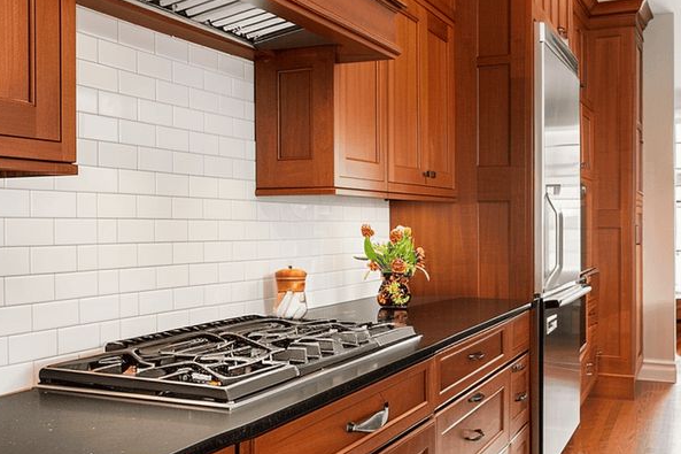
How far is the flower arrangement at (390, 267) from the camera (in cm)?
335.5
